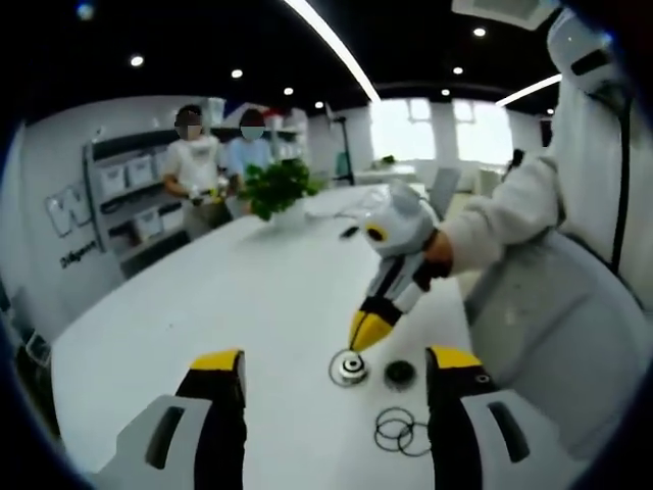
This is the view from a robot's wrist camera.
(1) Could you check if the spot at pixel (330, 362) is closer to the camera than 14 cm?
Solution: No.
